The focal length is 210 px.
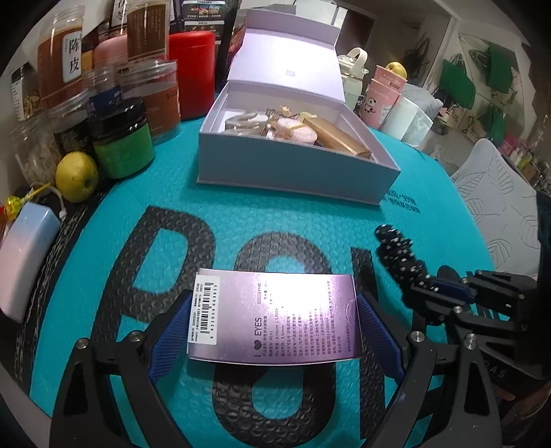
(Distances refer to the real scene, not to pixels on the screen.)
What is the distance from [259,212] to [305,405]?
0.165 metres

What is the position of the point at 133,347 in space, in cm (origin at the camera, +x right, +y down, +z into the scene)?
(-5.4, 4.4, 5.9)

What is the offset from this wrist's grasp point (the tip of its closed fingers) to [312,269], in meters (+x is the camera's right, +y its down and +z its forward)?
(0.031, -0.005, 0.040)

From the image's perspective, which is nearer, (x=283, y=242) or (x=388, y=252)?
(x=388, y=252)

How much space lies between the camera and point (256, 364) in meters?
0.087

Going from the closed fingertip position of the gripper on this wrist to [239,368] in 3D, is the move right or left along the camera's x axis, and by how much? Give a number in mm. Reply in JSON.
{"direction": "left", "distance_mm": 21}

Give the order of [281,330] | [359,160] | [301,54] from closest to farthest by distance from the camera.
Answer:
[281,330] → [359,160] → [301,54]

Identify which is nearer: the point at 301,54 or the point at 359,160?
the point at 359,160

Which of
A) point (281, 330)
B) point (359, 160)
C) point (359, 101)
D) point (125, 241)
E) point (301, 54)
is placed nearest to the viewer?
point (281, 330)

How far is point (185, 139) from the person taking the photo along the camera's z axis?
0.251 m

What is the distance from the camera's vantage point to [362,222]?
0.219 meters

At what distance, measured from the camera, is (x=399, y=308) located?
16.3 centimetres

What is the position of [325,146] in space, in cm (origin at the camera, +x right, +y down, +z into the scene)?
(6.9, -11.6, 26.3)

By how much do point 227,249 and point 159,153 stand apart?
0.545 feet

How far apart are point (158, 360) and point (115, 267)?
10.7cm

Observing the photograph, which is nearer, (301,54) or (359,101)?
(301,54)

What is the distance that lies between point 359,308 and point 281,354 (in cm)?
4.9

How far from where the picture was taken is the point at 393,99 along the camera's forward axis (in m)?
0.380

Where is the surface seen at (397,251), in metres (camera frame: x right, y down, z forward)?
(0.095, 0.014, 0.144)

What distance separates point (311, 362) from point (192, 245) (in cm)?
12.2

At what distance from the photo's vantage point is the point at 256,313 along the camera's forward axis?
0.328 ft

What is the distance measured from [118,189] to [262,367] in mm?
218

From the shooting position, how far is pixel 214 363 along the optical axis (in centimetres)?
11.0

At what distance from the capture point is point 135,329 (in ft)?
0.356

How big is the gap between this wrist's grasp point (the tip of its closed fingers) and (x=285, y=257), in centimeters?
4.5

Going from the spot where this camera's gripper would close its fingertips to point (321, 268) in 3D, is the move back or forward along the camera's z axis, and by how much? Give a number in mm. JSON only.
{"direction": "forward", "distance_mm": 43}

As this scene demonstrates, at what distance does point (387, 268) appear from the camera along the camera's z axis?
151mm
